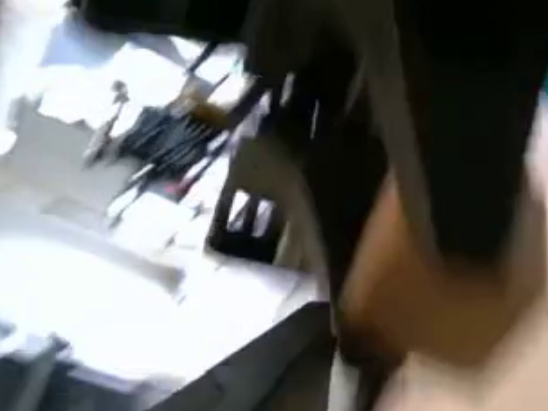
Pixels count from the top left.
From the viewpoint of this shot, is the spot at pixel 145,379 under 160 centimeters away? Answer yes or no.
no

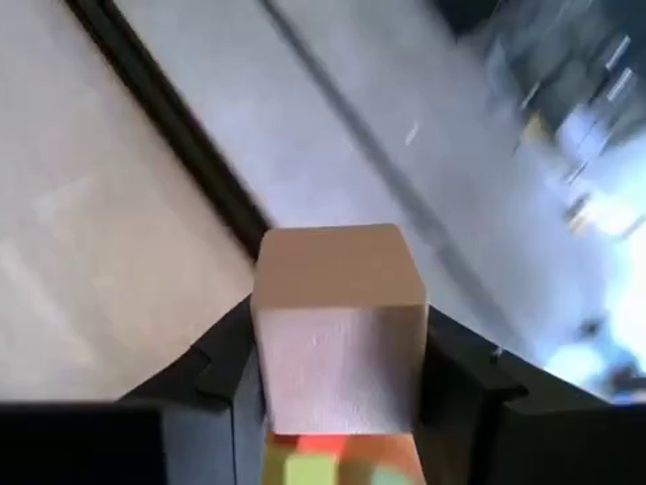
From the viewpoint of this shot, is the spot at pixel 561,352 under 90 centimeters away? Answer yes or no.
no

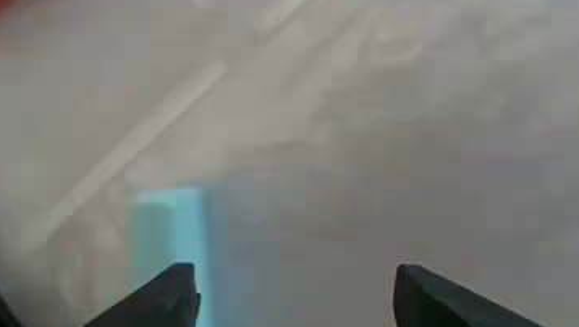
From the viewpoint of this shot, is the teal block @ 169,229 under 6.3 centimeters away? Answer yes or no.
no

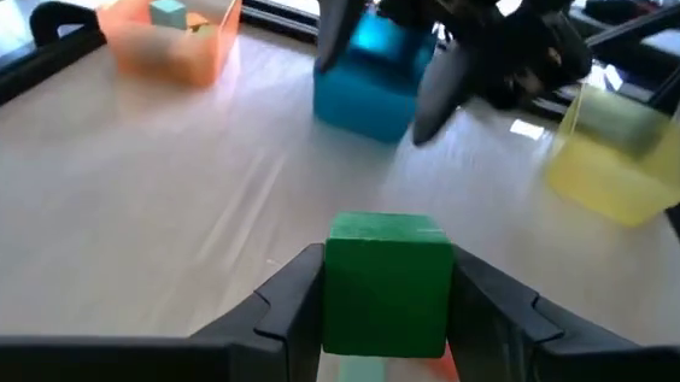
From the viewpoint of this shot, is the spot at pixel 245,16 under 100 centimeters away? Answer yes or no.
yes

